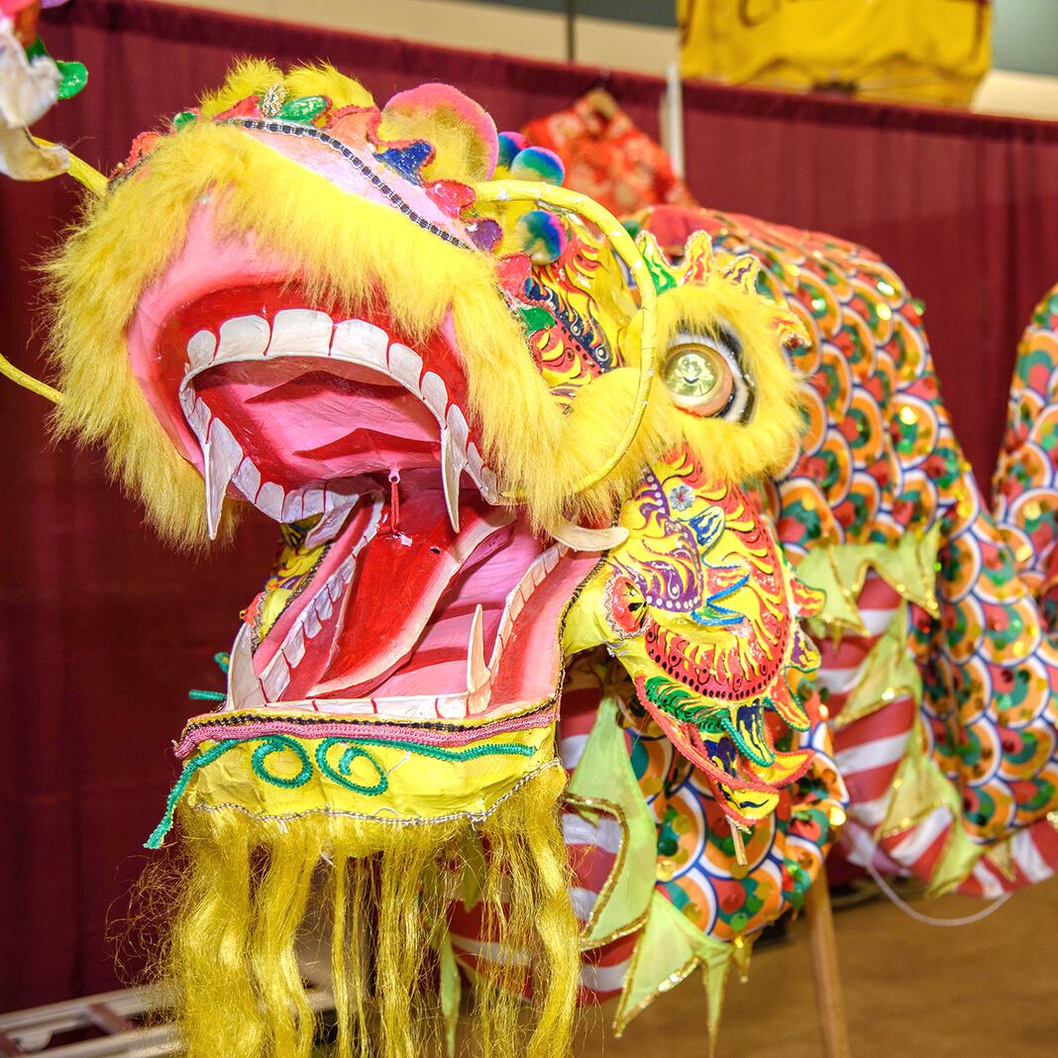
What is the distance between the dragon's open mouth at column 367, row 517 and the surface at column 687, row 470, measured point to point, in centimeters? 27
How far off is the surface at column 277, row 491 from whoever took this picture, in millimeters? 1848
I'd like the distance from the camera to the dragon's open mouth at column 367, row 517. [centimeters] 186
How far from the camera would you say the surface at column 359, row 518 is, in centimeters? 186
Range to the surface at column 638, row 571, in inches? 73
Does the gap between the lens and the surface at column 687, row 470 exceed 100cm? Yep.
